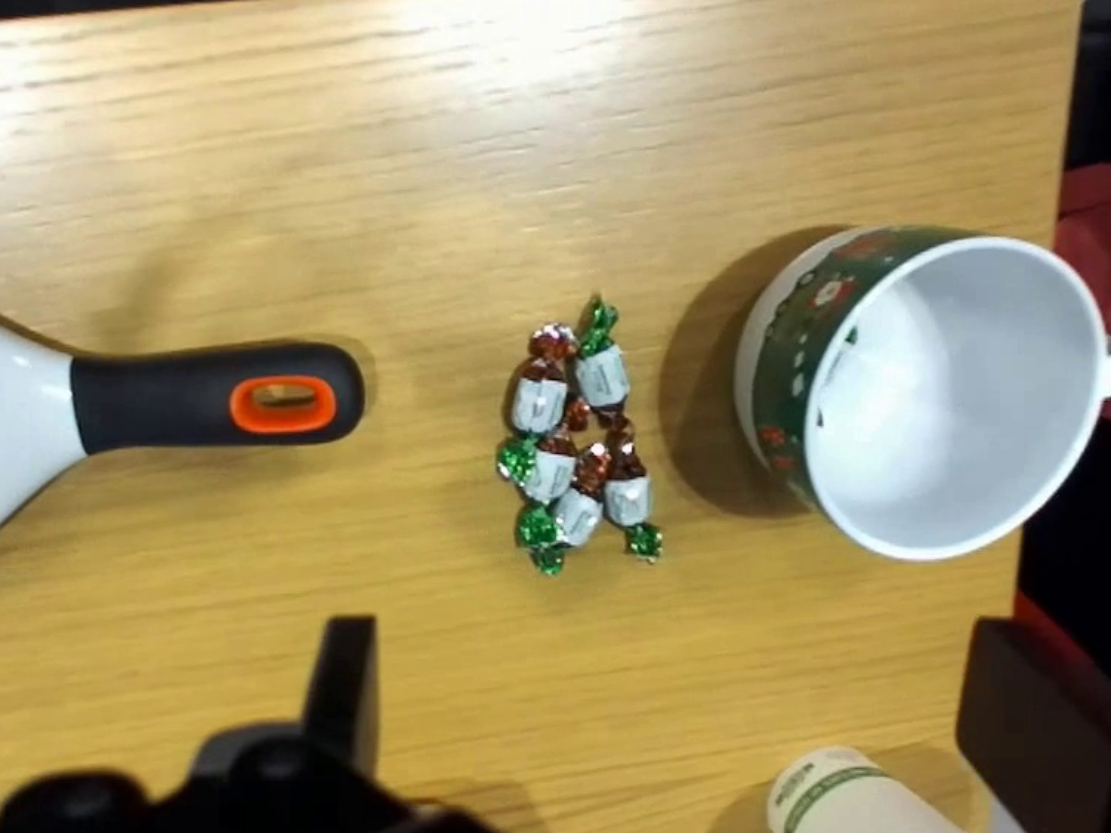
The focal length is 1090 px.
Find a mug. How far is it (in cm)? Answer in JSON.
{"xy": [932, 364], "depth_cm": 46.9}
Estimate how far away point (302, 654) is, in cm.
46.7
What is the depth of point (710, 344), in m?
0.46
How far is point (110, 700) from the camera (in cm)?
45.6
